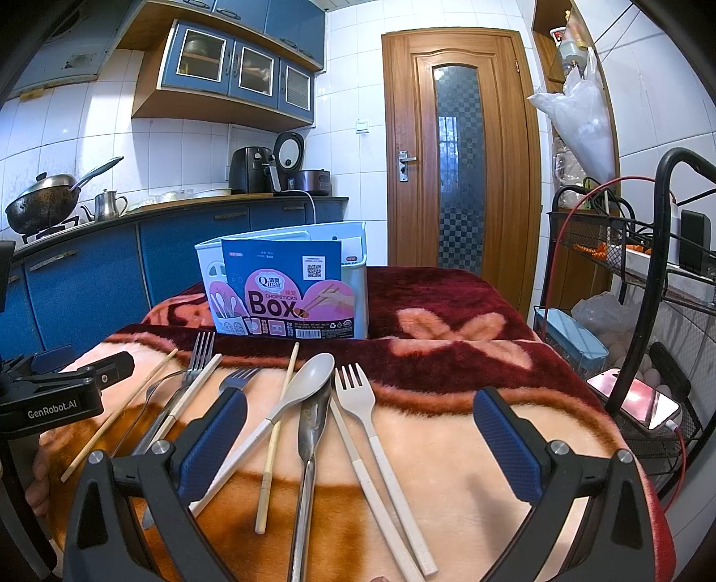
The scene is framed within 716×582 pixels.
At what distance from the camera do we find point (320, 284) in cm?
24.9

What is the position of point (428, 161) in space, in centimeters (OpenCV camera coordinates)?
(37.7, -80.9, 129.7)

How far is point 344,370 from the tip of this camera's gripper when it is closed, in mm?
89

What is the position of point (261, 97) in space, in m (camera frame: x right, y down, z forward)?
(-0.502, -1.096, 1.027)

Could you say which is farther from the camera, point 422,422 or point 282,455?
point 422,422

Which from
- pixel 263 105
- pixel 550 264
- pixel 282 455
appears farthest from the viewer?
pixel 263 105

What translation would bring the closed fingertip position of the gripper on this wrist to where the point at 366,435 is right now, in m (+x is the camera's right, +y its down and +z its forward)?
(0.004, 0.040, 0.028)

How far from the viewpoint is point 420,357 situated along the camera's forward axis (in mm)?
241

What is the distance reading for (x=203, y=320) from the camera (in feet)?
1.17

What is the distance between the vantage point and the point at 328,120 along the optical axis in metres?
1.44

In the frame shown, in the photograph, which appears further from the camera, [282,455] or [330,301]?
[330,301]

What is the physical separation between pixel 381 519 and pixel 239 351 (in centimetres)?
21.1

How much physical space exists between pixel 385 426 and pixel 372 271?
0.42 metres

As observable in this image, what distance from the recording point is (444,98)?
1.12 m

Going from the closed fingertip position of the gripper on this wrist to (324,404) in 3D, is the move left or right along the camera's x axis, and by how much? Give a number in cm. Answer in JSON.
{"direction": "left", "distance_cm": 2.4}

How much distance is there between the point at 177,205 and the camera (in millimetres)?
647

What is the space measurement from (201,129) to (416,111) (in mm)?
1185

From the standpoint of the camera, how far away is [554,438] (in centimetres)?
13.4

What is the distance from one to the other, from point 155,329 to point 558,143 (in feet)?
4.94

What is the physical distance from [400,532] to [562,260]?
3.742 ft

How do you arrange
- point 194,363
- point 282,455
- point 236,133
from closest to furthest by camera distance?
point 282,455, point 194,363, point 236,133

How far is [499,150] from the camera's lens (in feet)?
3.69

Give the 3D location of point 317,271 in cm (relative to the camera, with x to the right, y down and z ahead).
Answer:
(-3.8, -3.5, 24.6)

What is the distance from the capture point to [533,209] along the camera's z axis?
3.807ft

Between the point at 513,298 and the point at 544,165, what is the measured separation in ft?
2.52

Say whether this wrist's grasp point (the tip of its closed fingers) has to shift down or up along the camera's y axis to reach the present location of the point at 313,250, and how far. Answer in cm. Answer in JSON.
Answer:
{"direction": "up", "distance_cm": 9.0}

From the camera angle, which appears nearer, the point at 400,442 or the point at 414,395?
the point at 400,442
